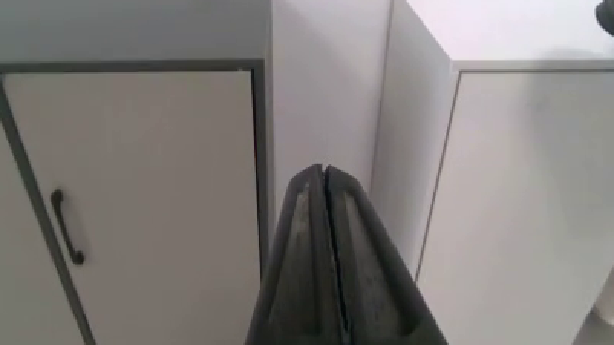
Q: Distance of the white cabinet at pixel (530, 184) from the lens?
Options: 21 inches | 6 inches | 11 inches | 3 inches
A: 21 inches
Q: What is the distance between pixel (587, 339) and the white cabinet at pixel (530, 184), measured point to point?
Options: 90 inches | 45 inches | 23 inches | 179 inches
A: 23 inches
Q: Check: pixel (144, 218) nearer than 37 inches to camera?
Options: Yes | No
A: Yes
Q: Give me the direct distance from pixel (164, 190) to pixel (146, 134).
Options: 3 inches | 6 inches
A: 3 inches
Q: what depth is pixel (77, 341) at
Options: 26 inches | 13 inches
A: 26 inches
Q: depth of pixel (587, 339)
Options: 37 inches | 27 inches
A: 37 inches
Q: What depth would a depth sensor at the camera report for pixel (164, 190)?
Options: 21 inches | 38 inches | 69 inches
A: 21 inches
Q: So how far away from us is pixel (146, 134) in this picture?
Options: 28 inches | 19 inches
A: 19 inches
